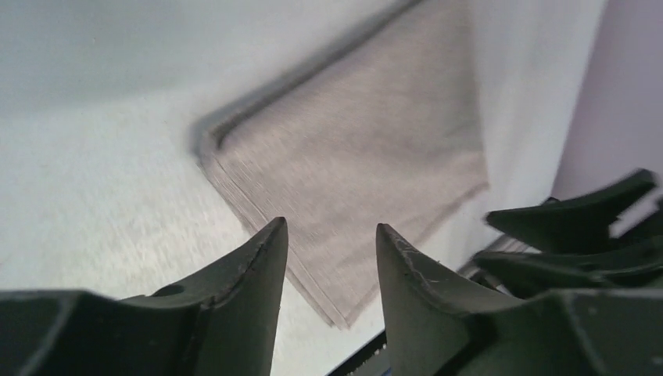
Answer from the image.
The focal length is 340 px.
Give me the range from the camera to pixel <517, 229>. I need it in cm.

~31.0cm

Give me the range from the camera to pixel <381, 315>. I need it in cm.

~40.1cm

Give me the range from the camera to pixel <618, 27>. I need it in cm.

~51.4cm

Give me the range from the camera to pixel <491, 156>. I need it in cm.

~43.3cm

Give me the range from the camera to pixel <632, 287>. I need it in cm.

~20.9cm

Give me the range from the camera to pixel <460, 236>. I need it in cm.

~46.0cm

